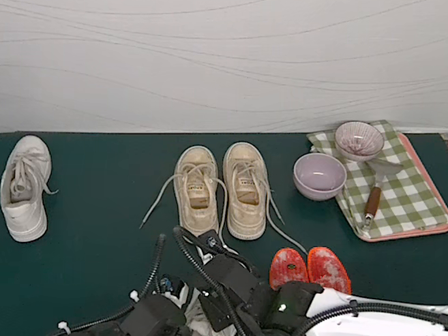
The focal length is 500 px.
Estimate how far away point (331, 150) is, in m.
1.188
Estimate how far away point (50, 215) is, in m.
1.089
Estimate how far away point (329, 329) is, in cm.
55.7
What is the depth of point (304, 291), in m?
0.619
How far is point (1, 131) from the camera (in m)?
1.239
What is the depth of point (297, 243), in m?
1.041
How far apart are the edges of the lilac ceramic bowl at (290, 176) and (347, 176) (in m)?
0.125
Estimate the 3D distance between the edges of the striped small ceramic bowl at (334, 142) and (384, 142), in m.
0.117
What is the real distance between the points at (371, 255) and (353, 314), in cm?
51.3
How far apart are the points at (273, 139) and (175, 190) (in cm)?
28.2
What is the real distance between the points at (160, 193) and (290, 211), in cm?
29.1
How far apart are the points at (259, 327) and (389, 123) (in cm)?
81.0
